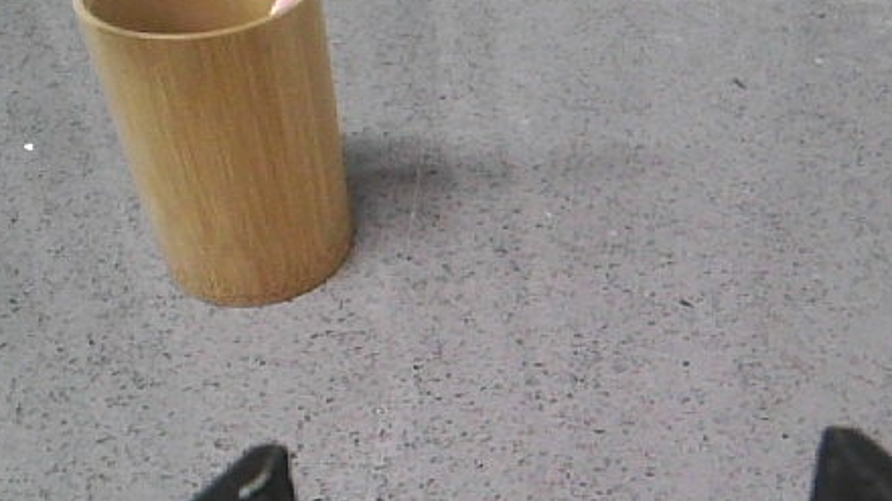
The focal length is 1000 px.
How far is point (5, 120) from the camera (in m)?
0.500
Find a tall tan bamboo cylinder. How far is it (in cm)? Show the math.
Location: (217, 84)
Endpoints: (126, 150), (331, 78)
Size in pixels = √((331 - 126)² + (150 - 78)²) = 217 px
Real size ≈ 7.8 cm
Distance from the camera = focal length × real size / size in pixels = 1000 × 7.8 / 217 = 35.9 cm
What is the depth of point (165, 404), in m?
0.375
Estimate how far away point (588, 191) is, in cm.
47.6
